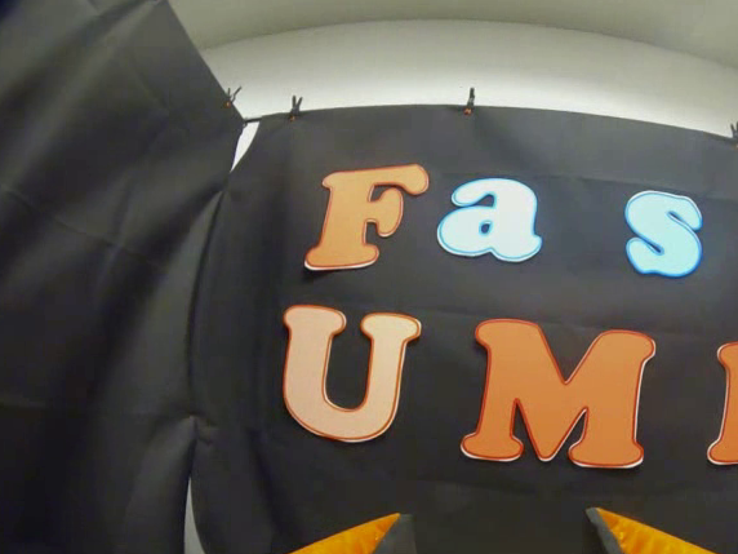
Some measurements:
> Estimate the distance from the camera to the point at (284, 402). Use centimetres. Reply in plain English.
It's roughly 85.0 centimeters from the lens.
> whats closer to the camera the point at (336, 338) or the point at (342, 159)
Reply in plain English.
The closer one is the point at (336, 338).
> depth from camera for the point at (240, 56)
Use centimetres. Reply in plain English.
Roughly 173.9 centimeters.
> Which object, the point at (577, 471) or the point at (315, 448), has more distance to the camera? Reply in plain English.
Farther: the point at (315, 448)
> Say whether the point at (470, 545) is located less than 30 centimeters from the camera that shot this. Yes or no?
No.
